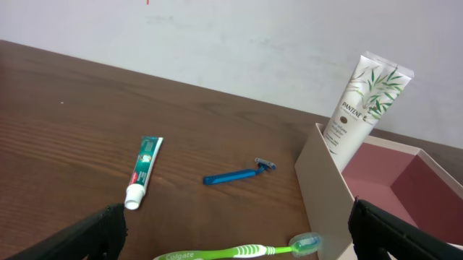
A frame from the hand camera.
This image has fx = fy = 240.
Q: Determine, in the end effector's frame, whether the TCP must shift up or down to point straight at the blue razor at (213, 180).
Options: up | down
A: down
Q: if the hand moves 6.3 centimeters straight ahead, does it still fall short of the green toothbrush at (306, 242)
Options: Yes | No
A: Yes
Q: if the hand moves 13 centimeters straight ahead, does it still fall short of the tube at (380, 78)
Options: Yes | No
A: Yes
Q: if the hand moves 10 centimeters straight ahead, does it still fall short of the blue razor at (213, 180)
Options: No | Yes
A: Yes
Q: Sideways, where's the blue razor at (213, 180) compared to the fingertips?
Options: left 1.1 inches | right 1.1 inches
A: left 1.1 inches
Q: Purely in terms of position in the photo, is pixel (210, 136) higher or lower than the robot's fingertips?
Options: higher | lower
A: higher
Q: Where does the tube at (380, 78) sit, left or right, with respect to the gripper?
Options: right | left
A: right
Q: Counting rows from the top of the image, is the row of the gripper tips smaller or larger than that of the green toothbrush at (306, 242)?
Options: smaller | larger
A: smaller
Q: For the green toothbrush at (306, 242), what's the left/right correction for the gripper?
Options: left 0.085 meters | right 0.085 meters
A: right 0.085 meters
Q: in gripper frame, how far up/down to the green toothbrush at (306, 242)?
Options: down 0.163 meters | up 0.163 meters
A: down 0.163 meters
